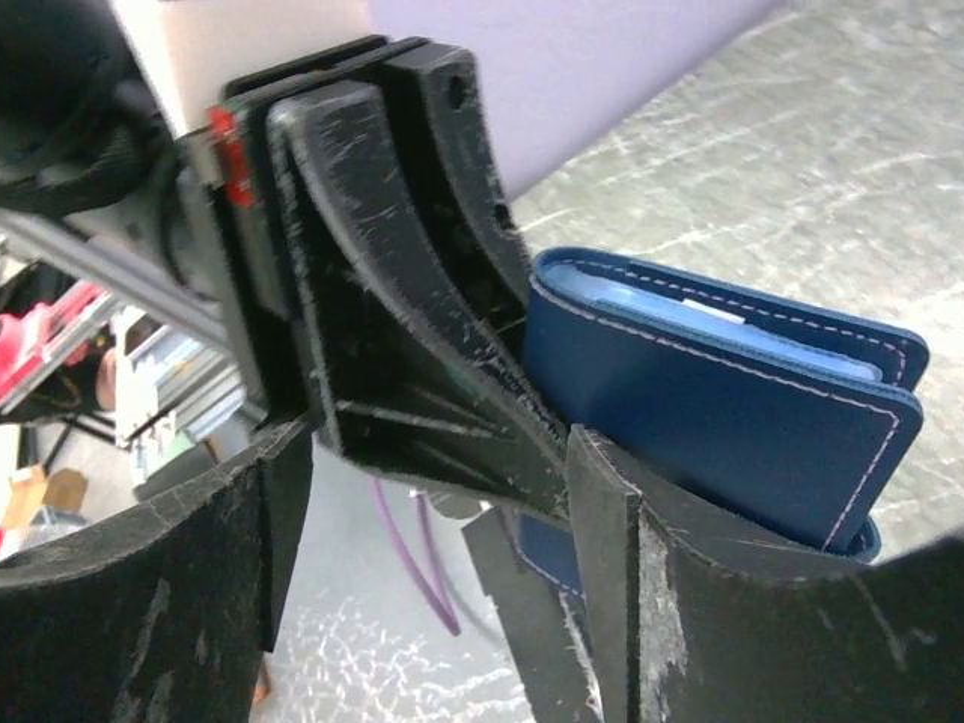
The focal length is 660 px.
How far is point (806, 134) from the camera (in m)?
0.573
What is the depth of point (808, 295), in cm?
50.9
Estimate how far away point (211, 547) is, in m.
0.096
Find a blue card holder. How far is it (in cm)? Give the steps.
Location: (746, 384)
Endpoints: (525, 350), (905, 451)
Size in pixels = sqrt((905 - 525)^2 + (451 - 350)^2) = 393 px
Real size: about 7.3 cm
Depth = focal length * real size / size in pixels = 660 * 7.3 / 393 = 12.3 cm
